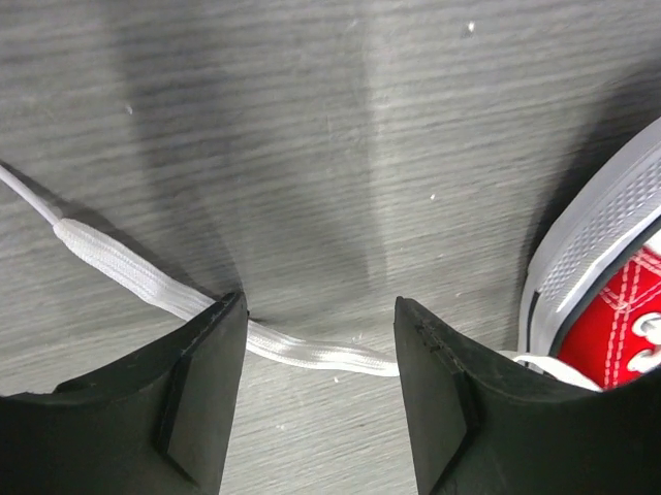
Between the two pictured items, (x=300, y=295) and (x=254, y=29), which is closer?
(x=254, y=29)

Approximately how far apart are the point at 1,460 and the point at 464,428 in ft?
0.20

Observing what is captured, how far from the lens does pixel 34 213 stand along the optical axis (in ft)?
0.38

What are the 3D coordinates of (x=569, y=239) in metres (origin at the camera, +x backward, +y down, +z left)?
(-0.158, -0.003, -0.084)

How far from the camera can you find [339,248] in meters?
0.15

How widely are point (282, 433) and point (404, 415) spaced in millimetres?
60

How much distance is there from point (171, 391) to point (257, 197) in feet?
0.23

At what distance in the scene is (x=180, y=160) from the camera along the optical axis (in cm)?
12.1

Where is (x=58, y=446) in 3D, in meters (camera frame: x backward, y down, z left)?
(-0.049, 0.022, 0.030)

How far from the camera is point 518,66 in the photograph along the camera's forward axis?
13.8cm

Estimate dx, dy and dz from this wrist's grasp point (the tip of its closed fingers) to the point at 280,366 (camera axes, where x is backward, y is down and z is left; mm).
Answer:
(-23, 27, 15)

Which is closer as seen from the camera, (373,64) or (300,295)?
(373,64)

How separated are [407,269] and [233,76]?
9.1cm

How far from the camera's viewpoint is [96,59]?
0.341 ft

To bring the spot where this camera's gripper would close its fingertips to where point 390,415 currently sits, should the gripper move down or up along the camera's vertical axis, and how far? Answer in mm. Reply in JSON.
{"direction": "down", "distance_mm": 60}

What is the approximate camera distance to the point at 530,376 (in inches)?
3.09

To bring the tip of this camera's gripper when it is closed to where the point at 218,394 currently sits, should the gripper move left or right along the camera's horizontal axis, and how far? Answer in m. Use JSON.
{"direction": "left", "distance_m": 0.023}

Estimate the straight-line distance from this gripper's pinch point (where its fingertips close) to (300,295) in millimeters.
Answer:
11

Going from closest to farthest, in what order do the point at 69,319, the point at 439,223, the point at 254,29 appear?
1. the point at 254,29
2. the point at 69,319
3. the point at 439,223

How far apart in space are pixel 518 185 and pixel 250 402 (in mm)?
132

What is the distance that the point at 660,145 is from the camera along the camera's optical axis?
13.6cm

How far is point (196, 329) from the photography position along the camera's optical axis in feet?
0.35

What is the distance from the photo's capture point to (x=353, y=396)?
195mm

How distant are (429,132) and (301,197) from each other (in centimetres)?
4.5

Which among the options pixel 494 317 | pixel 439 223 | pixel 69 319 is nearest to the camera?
pixel 69 319

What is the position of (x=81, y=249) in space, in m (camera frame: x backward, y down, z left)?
(-0.124, 0.000, 0.070)

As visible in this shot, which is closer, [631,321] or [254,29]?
[254,29]
